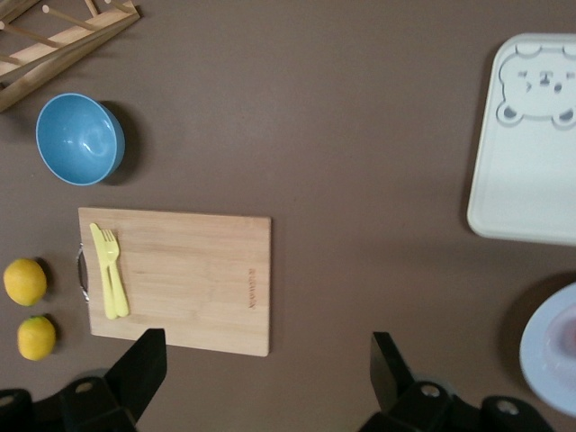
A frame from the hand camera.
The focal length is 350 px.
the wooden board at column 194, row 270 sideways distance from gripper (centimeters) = 14.9 to the left
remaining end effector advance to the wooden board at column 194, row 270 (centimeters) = 40.8
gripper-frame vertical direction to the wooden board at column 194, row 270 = down
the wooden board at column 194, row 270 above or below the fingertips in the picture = above
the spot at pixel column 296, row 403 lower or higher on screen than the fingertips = lower
